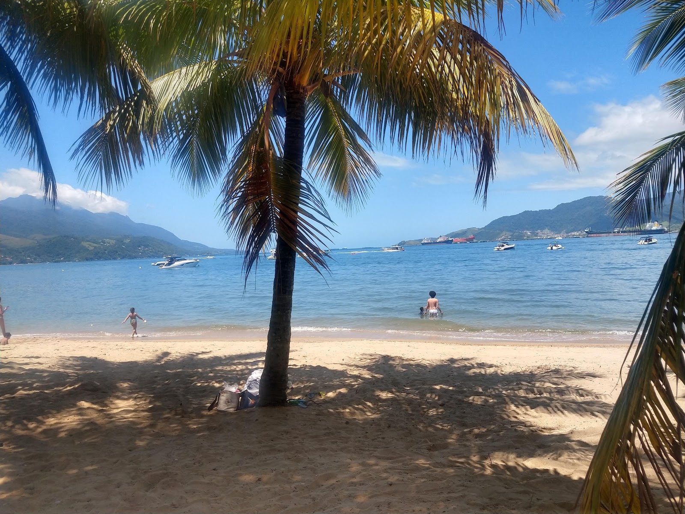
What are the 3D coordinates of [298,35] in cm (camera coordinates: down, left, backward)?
(-124, 25, -240)

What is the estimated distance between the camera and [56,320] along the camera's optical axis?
17.9m

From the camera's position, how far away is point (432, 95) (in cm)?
411

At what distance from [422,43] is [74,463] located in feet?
13.5

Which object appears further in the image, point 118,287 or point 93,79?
point 118,287

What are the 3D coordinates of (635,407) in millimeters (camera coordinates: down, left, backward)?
(517, -1010, -1474)

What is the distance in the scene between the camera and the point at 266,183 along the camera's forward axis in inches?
156

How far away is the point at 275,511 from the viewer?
287 cm

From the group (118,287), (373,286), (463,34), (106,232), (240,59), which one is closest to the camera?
(463,34)

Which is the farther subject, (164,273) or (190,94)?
(164,273)

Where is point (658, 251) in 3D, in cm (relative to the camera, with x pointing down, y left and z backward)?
(-53, -3109, -4203)

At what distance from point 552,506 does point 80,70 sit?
5.62 metres

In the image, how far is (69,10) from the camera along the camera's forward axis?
13.9 ft

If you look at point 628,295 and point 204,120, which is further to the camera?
point 628,295

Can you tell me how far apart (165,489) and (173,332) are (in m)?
12.1

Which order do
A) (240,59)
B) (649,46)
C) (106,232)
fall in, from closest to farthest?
1. (240,59)
2. (649,46)
3. (106,232)

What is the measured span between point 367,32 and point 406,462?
3.42 metres

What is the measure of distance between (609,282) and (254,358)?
21332mm

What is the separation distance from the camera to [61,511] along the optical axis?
111 inches

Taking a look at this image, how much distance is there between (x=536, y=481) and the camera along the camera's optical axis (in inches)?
129

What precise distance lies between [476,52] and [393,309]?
15345mm

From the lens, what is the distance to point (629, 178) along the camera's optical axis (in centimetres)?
474

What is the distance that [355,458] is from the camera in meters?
3.79
